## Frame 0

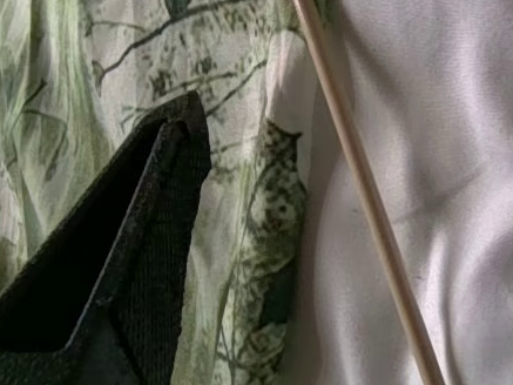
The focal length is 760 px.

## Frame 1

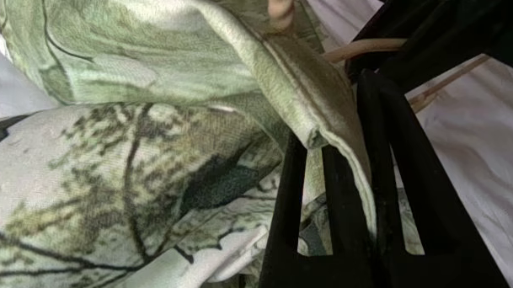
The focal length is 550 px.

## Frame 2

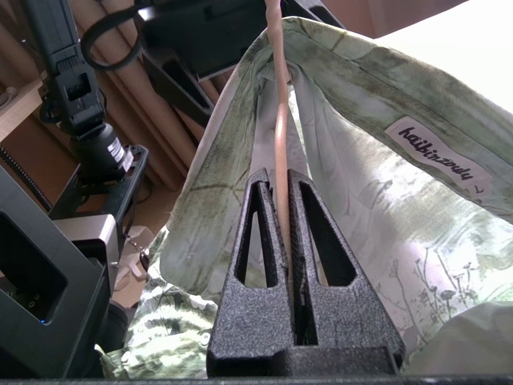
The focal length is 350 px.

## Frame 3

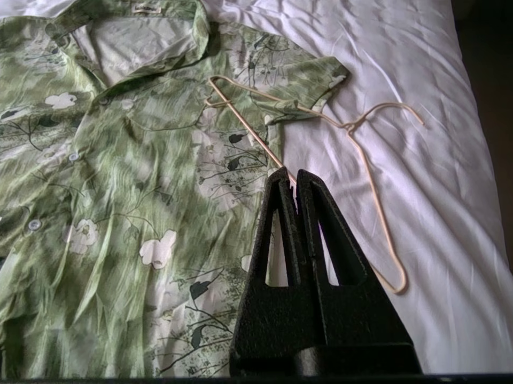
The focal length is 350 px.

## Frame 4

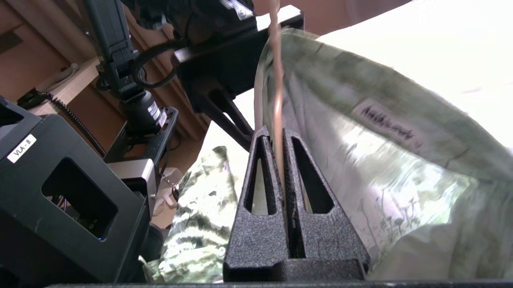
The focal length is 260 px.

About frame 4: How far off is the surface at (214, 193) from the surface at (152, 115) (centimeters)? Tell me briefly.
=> Just about 33 centimetres.
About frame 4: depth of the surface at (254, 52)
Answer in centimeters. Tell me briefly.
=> Close to 20 centimetres.
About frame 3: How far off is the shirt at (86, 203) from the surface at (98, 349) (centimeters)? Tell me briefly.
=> About 17 centimetres, straight-line.
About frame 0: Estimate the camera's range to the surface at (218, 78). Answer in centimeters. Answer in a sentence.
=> It's 20 centimetres away.
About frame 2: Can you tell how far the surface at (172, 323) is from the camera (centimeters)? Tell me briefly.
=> Somewhere near 40 centimetres.
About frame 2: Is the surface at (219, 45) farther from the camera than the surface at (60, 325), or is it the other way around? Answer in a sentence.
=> The surface at (60, 325) is the more distant one.
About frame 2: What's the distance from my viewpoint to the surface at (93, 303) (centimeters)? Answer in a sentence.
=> It's about 49 centimetres away.
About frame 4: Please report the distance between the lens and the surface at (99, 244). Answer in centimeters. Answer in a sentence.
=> It's about 40 centimetres away.
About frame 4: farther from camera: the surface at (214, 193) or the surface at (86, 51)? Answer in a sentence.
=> The surface at (86, 51) is deeper.
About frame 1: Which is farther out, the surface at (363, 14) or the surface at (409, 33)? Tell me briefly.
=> The surface at (363, 14), I'd say.
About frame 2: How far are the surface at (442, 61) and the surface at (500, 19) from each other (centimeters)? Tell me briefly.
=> Roughly 12 centimetres in a straight line.
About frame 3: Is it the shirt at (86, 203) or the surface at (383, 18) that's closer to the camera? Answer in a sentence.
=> It looks like the shirt at (86, 203) is nearer.
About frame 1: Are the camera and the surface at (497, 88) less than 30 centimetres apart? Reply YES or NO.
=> NO
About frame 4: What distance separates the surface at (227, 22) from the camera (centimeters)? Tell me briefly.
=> 19 centimetres, roughly.
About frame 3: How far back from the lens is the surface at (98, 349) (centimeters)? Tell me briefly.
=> Depth: 33 centimetres.
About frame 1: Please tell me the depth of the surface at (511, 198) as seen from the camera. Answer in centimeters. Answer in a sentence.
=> That's 52 centimetres.
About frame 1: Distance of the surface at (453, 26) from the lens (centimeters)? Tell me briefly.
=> Maybe 18 centimetres.
